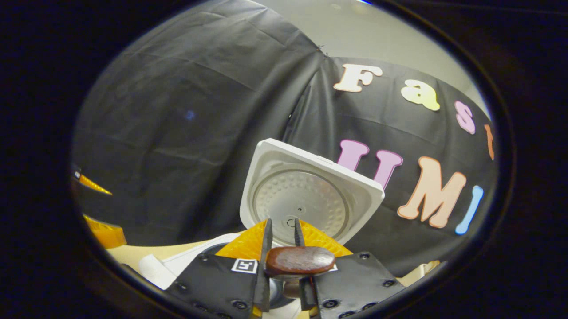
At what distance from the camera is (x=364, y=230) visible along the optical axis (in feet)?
1.616

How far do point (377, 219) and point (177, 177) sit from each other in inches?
35.92

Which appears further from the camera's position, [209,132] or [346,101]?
[346,101]

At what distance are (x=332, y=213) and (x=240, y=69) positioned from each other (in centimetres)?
78.7

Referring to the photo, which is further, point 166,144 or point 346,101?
point 346,101

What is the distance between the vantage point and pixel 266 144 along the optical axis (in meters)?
0.207

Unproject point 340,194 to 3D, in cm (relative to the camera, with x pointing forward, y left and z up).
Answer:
(19.9, -8.6, -5.3)

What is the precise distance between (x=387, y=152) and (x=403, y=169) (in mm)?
117

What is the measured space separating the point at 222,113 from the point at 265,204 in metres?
0.554

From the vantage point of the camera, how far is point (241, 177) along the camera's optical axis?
0.660 meters

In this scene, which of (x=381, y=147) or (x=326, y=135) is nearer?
(x=381, y=147)

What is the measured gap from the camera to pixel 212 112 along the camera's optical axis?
56.1 centimetres

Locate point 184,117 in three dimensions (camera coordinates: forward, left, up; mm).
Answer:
(486, 434, 229)

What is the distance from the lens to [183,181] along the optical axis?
0.534m

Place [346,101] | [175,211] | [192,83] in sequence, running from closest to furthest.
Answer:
[192,83], [175,211], [346,101]

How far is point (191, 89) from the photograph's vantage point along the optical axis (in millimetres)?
456

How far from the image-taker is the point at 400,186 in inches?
17.71

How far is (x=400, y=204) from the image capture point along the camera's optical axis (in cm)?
43.0

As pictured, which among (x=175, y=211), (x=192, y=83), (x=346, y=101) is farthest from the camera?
(x=346, y=101)

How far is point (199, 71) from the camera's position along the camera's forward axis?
1.458ft

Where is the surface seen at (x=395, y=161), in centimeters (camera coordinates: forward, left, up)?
(48.3, -49.3, 0.9)

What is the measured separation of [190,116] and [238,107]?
0.233 meters

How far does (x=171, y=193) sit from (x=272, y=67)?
2.868ft
